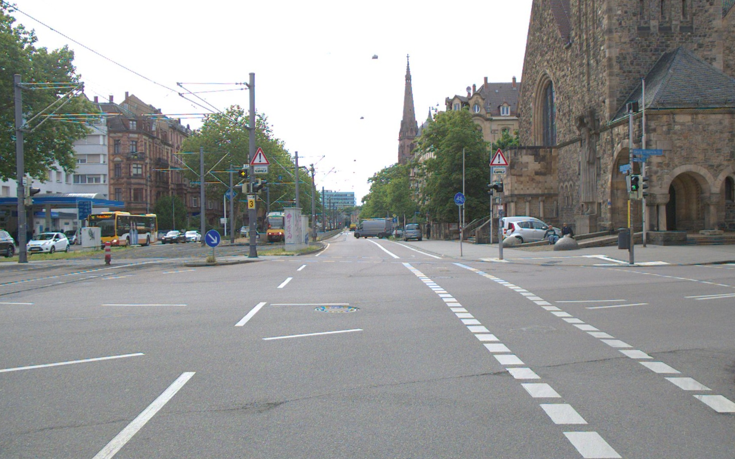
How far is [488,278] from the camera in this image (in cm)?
1838

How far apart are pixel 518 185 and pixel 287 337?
44.5m

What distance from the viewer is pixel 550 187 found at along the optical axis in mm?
51589

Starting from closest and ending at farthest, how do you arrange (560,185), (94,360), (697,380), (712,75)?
(697,380) → (94,360) → (712,75) → (560,185)

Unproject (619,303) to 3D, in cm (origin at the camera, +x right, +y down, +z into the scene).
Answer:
(463, 130, 1261)

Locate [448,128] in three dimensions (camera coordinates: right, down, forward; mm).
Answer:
(8240, -9845, 70043)

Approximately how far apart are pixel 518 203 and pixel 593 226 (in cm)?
916

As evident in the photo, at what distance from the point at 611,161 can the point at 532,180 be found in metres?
10.6

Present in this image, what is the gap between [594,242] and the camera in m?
35.4

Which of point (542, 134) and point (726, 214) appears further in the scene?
point (542, 134)

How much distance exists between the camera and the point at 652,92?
37627 millimetres

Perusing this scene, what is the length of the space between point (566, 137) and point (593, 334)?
42.4m

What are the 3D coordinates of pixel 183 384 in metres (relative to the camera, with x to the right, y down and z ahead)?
(-1.75, 1.41, 6.63)

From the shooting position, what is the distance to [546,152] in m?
51.5

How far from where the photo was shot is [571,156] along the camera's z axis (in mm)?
48479

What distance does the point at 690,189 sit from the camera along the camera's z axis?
41.5 m

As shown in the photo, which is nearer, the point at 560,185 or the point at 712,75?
the point at 712,75

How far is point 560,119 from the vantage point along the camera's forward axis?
5057 cm

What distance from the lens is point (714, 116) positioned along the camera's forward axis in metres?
35.9

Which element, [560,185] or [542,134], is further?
[542,134]

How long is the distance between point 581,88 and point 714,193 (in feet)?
42.8

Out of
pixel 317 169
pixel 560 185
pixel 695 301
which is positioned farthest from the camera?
pixel 317 169

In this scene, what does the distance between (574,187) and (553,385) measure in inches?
1717
